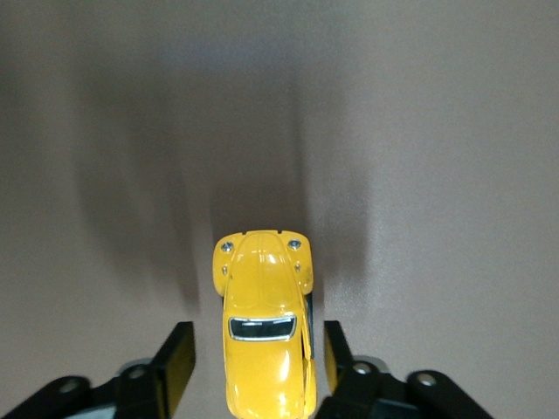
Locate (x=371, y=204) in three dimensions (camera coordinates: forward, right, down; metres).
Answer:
(0.168, 0.045, -0.003)

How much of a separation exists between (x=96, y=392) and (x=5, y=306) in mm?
120

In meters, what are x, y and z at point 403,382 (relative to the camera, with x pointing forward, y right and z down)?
(0.111, 0.040, 0.057)

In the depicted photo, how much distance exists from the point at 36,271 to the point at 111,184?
0.215 ft

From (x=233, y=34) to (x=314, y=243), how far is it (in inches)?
4.23

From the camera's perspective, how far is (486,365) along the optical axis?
180 millimetres

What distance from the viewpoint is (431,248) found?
0.560 feet

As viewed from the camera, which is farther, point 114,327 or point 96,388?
point 114,327

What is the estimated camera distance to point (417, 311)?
0.580 feet

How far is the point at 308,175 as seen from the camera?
0.547 ft

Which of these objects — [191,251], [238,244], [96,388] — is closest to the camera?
[96,388]

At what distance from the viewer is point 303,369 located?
15.1 cm

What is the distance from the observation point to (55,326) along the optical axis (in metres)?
0.186

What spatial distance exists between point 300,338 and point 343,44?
13.5 cm

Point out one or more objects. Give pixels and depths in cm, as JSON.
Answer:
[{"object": "car", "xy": [263, 341], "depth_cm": 14.3}]

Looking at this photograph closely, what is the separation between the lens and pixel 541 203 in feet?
0.540

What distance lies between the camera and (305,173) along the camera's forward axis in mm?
167

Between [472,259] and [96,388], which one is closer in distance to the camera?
[96,388]
